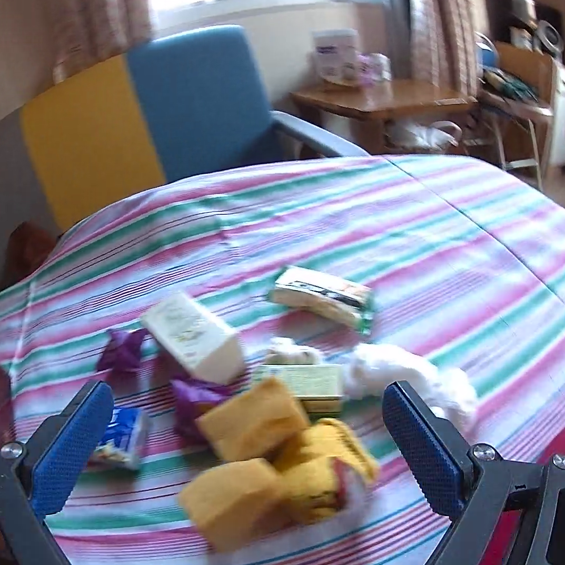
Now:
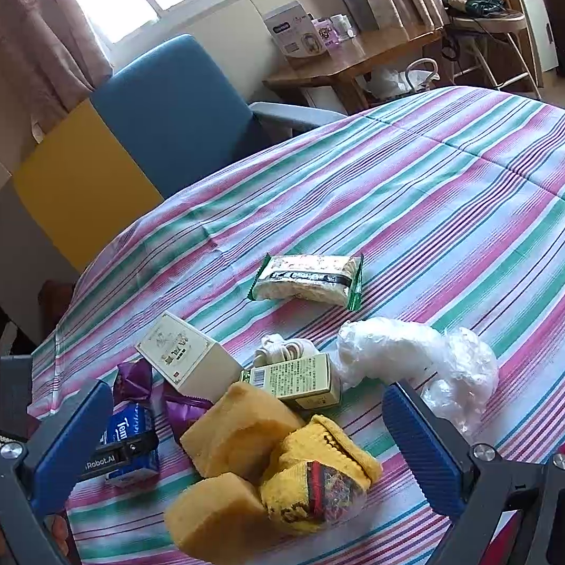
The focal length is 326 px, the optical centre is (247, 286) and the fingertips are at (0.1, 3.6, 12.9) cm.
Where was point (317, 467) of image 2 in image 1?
[337, 462]
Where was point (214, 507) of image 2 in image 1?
[246, 489]
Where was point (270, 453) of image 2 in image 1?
[283, 445]
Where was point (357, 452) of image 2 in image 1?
[364, 454]
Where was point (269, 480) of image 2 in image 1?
[290, 469]
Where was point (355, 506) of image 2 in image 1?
[358, 501]
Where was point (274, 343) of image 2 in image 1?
[285, 345]
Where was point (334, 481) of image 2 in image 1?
[351, 475]
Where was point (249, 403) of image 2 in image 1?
[285, 396]
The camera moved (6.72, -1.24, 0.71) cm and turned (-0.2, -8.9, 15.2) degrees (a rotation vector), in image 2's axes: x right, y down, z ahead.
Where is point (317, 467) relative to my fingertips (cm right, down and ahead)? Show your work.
Same point in image 1: (337, 462)
Lens distortion: too large to triangulate
Depth ≈ 14.8 cm
Right of the camera ≈ 3.7 cm
Down from the camera ≈ 9.4 cm
From the fingertips = (right, down, depth) − fingertips = (3.7, 9.4, 14.8) − (0.1, 3.6, 12.9) = (3.6, 5.8, 1.9) cm
Between the fingers? no
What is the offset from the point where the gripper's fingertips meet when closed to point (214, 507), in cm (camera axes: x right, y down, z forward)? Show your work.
Same point in image 1: (246, 489)
Lens distortion: too large to triangulate
Depth ≈ 13.9 cm
Right of the camera ≈ -1.7 cm
Down from the camera ≈ 11.4 cm
From the fingertips = (right, down, depth) − fingertips = (-1.7, 11.4, 13.9) − (0.1, 3.6, 12.9) = (-1.8, 7.8, 1.0) cm
Between the fingers? no
